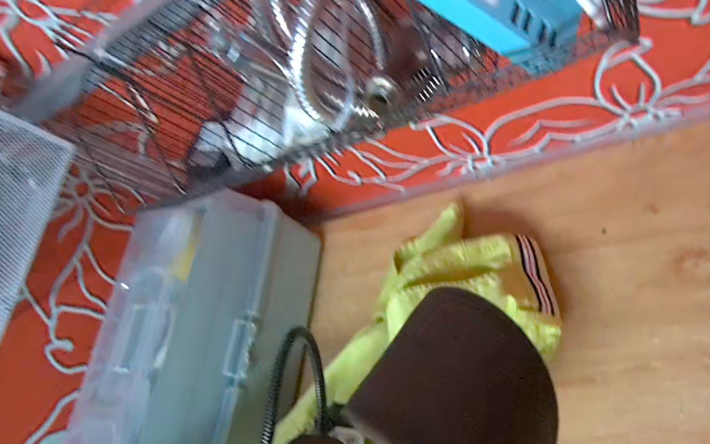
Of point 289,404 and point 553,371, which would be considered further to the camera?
point 289,404

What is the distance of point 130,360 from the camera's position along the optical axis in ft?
2.60

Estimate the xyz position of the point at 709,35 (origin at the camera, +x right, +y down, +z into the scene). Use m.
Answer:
(0.350, -0.176, 0.470)

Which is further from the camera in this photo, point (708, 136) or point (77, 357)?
point (77, 357)

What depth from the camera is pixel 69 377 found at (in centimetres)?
88.4

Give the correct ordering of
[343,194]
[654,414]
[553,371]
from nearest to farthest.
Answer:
1. [654,414]
2. [553,371]
3. [343,194]

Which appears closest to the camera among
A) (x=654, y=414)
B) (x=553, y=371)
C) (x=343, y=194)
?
(x=654, y=414)

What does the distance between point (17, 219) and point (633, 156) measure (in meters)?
0.72

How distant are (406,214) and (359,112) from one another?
0.44 metres

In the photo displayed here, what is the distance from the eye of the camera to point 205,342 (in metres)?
0.78

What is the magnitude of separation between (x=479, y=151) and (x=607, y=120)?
18.7cm

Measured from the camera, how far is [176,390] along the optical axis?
2.436 feet

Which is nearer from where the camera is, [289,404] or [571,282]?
[571,282]

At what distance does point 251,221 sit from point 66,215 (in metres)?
0.28

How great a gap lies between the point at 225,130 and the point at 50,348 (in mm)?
477

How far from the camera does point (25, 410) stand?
0.84 meters

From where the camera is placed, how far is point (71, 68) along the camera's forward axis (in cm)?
71.9

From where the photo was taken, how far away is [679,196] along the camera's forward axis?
20.29 inches

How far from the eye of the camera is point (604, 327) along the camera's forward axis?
20.80 inches

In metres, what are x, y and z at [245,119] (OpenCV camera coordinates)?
(-0.094, -0.089, 0.557)

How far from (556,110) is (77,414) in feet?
2.40

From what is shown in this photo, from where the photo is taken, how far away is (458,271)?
63.8 centimetres

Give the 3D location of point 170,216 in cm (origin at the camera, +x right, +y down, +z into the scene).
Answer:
(-25.3, -0.5, 88.5)
